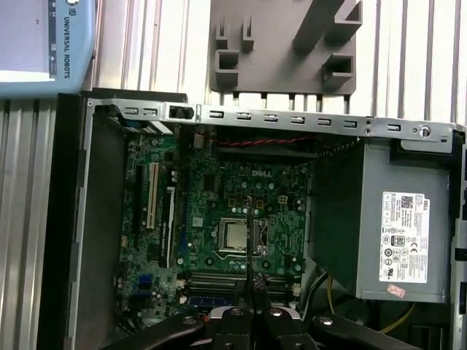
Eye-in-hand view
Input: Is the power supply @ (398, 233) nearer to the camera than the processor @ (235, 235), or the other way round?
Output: The power supply.
